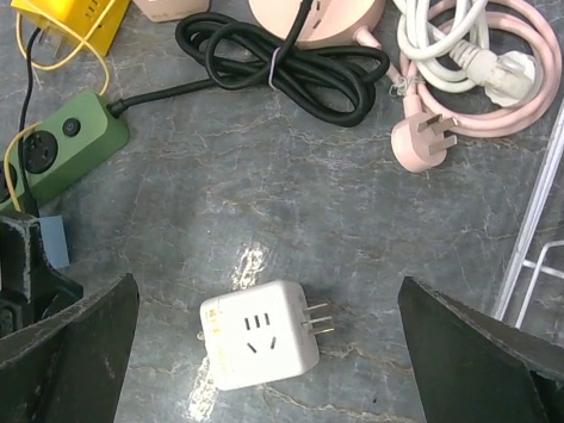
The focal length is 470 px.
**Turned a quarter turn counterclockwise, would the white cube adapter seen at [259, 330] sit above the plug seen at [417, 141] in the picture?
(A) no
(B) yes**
(A) no

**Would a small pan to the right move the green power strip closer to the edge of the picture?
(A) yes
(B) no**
(A) yes

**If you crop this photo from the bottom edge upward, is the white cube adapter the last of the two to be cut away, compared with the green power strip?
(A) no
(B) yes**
(A) no

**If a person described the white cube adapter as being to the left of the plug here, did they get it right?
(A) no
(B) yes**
(B) yes

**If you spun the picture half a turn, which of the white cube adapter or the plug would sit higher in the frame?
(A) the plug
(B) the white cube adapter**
(B) the white cube adapter

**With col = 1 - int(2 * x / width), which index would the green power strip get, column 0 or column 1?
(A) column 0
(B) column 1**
(B) column 1

